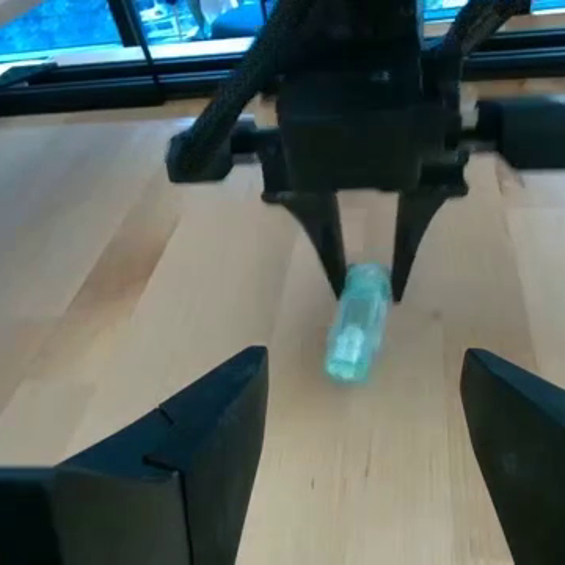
Prompt: The small bottle seen at (x=360, y=319) — how wide is it in reality in cm? Tell me briefly.
Response: Close to 2.6 cm.

